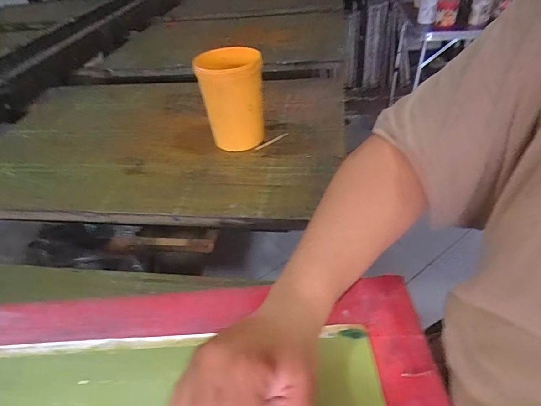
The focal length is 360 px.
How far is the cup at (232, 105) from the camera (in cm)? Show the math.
Edge pixels: (224, 47), (245, 150)
Actual size ≈ 15.2 cm
Size in pixels = sqrt((245 - 224)^2 + (150 - 47)^2) = 105 px
Depth = focal length * actual size / size in pixels = 360 * 15.2 / 105 = 52.1 cm
